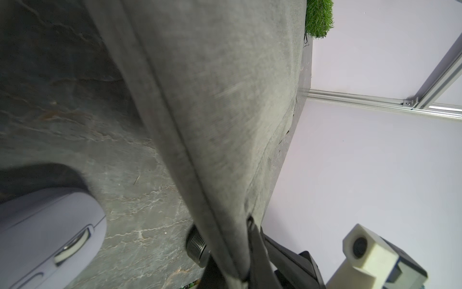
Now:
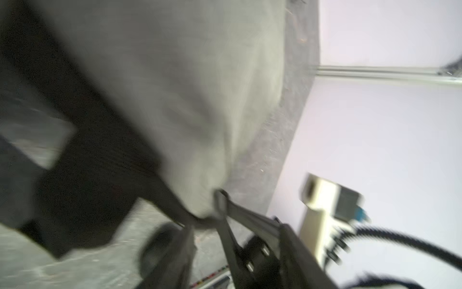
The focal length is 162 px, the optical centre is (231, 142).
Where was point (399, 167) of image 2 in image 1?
[374, 177]
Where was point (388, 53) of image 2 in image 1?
[364, 84]
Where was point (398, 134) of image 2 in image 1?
[372, 150]
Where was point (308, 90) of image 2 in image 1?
[301, 109]
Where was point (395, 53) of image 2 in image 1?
[370, 85]
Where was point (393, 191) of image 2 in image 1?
[369, 197]
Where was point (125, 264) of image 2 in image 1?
[178, 241]
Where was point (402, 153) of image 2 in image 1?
[376, 166]
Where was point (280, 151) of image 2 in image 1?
[278, 160]
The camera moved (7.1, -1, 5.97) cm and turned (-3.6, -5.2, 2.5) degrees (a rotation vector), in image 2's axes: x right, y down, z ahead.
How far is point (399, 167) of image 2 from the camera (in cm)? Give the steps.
Same point in image 1: (374, 177)
Lens distortion: small
Corrected for the turn = (374, 177) rotated by (3.6, 5.2, -2.5) degrees = (402, 162)
Shift in y = 162 - 167 = -5 px, too small to triangulate
Estimated depth: about 50.2 cm
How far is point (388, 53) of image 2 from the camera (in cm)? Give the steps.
Same point in image 1: (364, 84)
Lens distortion: small, but non-square pixels can throw off triangulation
Estimated depth: about 52.8 cm
